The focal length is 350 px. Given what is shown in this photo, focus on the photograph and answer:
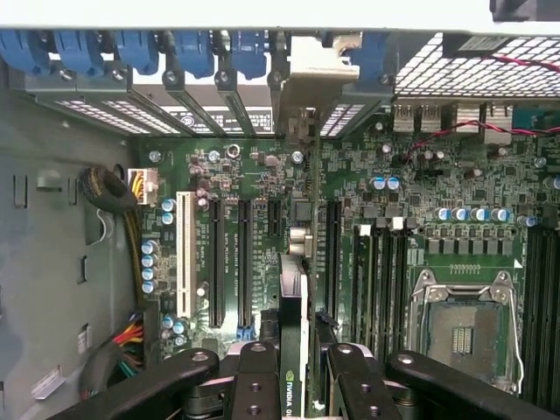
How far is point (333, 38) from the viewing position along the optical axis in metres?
0.11

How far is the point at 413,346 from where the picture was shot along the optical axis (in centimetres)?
24.5

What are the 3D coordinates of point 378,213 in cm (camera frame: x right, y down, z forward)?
(6.9, -0.1, 24.1)

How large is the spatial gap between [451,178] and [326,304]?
0.12 metres

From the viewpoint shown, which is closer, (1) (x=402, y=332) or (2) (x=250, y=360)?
(2) (x=250, y=360)

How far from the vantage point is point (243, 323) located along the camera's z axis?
24.4 centimetres

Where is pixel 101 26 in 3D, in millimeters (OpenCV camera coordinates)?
(-47, -50, 90)

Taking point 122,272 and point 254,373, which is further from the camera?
point 122,272

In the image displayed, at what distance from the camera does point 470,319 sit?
24.3 centimetres

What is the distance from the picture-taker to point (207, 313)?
0.24 metres

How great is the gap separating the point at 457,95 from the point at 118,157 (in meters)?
0.21

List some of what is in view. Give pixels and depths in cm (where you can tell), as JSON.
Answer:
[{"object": "blue plastic latches", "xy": [130, 48], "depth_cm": 11.8}, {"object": "metal socket", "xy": [465, 329], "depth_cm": 24.5}, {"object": "gpu", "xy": [296, 384]}]

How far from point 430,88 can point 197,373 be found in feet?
0.60

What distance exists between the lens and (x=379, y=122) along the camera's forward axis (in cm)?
23.3

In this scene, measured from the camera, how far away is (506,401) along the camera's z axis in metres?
0.08

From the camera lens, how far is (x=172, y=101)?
15.2 cm

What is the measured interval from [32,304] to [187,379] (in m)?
0.10
